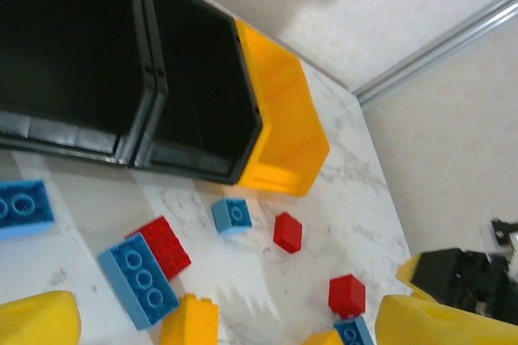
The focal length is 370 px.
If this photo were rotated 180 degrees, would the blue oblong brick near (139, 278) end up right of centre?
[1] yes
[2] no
1
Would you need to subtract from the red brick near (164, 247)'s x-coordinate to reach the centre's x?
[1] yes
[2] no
2
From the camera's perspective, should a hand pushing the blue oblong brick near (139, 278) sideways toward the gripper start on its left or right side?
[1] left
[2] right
1
